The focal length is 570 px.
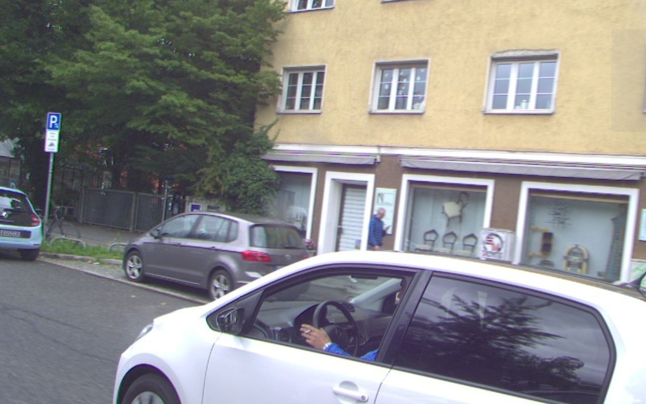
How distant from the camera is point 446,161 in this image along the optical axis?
575 inches

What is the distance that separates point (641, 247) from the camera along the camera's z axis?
11.6 meters

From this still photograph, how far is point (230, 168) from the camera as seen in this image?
719 inches

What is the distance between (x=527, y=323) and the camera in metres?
2.18

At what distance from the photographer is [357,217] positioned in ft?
56.0

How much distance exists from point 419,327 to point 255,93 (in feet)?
50.8

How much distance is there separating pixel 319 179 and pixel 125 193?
9.41 meters

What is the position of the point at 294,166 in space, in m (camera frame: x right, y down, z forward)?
(-0.81, -1.02, 18.02)

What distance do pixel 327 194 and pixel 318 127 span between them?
2.03 m

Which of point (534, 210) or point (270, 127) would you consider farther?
point (270, 127)

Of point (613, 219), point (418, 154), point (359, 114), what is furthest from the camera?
point (359, 114)

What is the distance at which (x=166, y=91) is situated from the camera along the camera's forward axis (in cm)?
1751

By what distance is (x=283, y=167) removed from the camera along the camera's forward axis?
18296mm

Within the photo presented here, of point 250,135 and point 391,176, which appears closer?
point 391,176

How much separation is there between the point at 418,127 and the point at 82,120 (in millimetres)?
11994

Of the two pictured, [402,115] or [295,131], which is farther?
[295,131]

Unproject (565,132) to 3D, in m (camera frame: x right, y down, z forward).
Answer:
(5.73, -1.60, 12.95)

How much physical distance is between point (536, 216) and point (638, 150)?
2.85 metres

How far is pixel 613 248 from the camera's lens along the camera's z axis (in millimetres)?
12293

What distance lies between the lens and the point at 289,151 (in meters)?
18.2

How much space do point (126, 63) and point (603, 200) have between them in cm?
1304

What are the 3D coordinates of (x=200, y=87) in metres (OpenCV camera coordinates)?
(-3.97, -3.63, 20.08)

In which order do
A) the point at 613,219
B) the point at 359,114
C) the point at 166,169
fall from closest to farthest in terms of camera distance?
the point at 613,219 < the point at 359,114 < the point at 166,169
